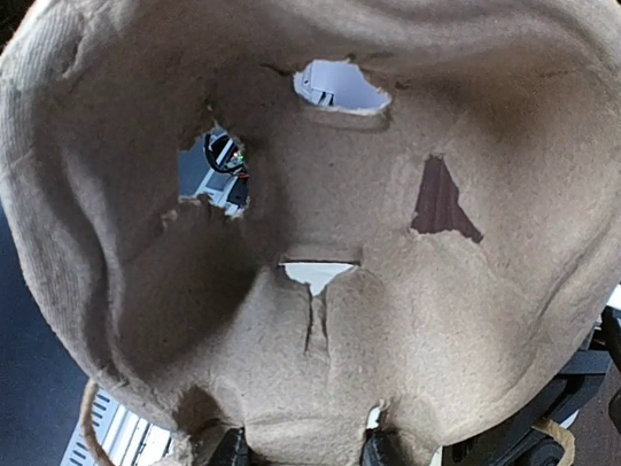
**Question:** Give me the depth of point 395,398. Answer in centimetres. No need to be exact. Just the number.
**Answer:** 8

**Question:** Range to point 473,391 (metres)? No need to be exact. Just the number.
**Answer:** 0.08

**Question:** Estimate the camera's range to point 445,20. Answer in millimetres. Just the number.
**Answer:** 49

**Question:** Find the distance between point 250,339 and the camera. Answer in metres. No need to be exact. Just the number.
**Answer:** 0.09

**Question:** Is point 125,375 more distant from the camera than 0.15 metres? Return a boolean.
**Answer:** False

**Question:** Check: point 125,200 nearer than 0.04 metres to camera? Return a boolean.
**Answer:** False

